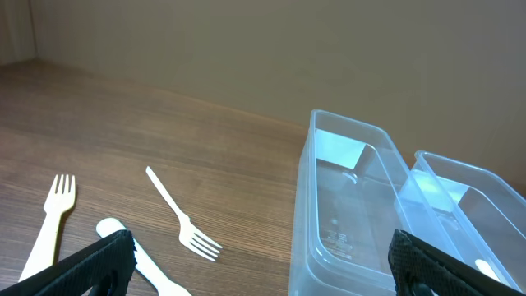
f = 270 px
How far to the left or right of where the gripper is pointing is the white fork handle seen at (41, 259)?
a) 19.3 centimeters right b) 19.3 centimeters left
b)
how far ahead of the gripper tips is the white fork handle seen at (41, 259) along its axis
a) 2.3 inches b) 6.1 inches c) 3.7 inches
c)
